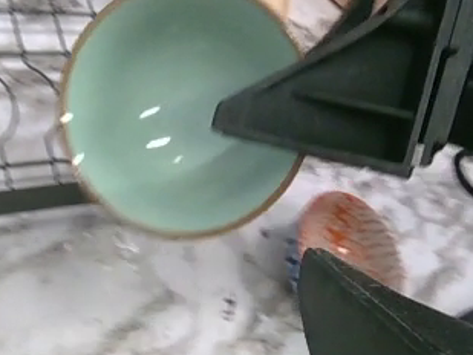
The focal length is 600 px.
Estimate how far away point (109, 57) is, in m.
0.290
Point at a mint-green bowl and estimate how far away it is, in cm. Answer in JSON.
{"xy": [181, 42], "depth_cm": 29.0}
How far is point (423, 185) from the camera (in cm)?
68.3
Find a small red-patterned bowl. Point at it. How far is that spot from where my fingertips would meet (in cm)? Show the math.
Where the fingertips would meet: pixel (123, 263), depth ≈ 14.9 cm
Small red-patterned bowl: pixel (337, 225), depth ≈ 54.6 cm
Ahead = object depth − fingertip depth = 54.6 − 14.9 = 39.7 cm
Right of the fingertips ≈ 17.8 cm
Down from the fingertips ≈ 1.6 cm
Distance = √(ahead² + right² + down²) = √(39.7² + 17.8² + 1.6²) = 43.5 cm
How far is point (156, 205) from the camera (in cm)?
28.4
